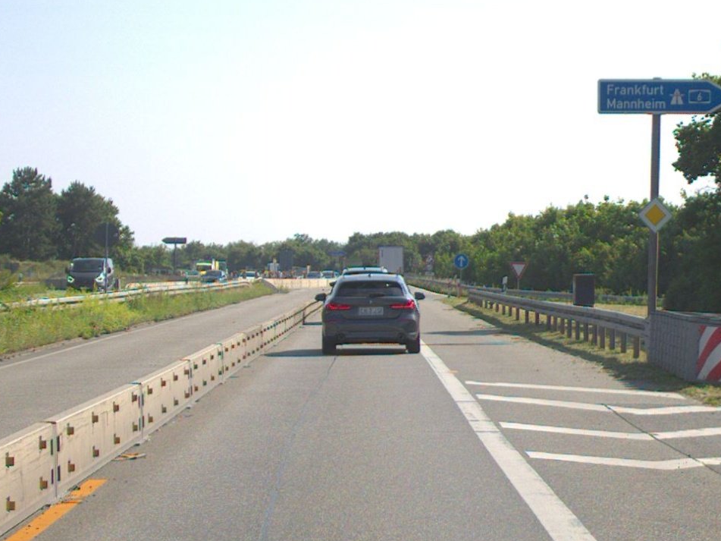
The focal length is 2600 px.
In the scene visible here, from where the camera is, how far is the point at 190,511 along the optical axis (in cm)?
1699

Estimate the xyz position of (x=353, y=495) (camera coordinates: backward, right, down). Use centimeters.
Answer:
(-1800, -5, 154)

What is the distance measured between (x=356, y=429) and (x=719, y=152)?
159ft

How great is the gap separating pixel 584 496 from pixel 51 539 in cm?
432

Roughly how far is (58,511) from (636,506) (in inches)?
150

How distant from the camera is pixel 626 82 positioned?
187 ft

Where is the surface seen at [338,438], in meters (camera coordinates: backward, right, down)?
(-23.76, -0.20, 1.52)

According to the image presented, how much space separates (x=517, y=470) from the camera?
19.9m

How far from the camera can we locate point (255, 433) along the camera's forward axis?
24.8 meters

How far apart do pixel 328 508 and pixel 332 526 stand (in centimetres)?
121

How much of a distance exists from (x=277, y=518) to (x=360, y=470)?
141 inches

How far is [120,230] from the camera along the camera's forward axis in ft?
259

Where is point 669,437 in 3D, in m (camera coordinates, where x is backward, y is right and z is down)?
(-24.28, 2.90, 1.55)

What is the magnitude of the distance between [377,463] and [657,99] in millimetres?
37190

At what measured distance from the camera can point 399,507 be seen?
16.9m

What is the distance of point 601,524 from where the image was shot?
52.1 feet

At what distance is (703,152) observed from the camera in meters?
72.4

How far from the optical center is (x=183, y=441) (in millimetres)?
23551
